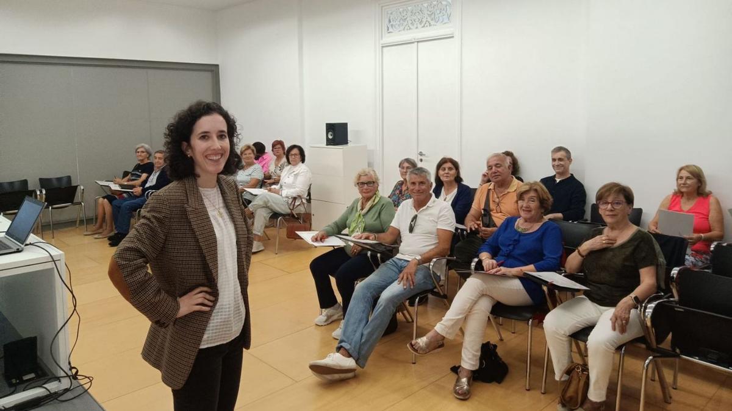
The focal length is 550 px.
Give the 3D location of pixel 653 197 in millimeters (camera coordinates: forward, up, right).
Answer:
(4832, 69, 2511)

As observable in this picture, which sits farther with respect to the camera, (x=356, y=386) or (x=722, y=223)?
(x=722, y=223)

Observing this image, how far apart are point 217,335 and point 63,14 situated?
814 centimetres

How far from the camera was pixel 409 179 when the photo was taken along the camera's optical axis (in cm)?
400

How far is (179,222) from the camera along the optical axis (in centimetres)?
172

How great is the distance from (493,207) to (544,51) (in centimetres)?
198

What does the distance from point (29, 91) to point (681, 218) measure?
8387mm

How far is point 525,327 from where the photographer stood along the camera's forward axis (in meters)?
4.29

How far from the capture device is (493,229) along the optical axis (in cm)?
450

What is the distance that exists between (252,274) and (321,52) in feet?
12.5

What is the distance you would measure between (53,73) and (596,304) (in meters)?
8.20

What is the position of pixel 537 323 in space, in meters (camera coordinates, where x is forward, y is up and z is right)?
(3.68, -0.78, 1.14)

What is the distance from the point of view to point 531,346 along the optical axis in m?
3.58

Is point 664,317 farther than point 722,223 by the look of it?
No

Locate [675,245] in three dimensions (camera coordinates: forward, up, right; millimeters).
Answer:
(3672, -268, 2058)

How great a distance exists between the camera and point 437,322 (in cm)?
445

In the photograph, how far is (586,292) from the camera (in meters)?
3.25

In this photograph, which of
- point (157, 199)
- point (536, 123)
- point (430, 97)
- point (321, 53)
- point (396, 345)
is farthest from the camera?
point (321, 53)

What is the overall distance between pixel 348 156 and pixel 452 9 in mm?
2241

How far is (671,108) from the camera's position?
15.1ft

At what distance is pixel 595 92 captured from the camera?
5.07m

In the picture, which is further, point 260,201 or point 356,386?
point 260,201

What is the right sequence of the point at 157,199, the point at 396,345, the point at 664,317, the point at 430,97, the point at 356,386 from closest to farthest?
the point at 157,199, the point at 664,317, the point at 356,386, the point at 396,345, the point at 430,97
